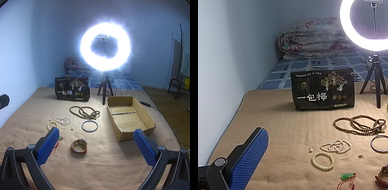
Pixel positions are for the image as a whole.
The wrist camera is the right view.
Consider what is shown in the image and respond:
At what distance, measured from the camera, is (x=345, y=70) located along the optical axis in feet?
1.75

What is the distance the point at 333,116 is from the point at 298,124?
0.13 m

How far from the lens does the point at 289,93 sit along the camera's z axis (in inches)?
29.48

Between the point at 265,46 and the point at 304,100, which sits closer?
the point at 304,100

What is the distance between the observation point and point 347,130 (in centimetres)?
45.7

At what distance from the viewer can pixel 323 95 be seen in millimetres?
578

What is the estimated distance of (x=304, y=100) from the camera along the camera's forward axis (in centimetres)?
59.7

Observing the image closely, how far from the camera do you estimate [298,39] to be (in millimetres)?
1252

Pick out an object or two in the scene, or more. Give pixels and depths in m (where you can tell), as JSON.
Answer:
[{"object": "small tripod", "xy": [376, 68], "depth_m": 0.525}, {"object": "long brown bead necklace", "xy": [358, 124]}, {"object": "cream bead bracelet", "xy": [323, 161]}, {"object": "tan blanket", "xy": [284, 128], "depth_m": 0.531}, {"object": "upright black snack bag", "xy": [323, 90], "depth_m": 0.575}, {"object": "folded quilt", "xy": [315, 38], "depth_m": 1.241}]

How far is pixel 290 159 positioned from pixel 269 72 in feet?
2.78

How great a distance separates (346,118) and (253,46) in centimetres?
69.1

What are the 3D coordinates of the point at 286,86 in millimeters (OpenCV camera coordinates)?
(-39, -47, 877)

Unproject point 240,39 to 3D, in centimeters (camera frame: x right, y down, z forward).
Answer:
(-28.4, -27.5, 73.1)

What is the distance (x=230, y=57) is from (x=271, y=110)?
304 mm

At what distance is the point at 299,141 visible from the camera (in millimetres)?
464

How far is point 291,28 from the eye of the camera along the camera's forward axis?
1225 mm

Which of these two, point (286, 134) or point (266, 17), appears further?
point (266, 17)
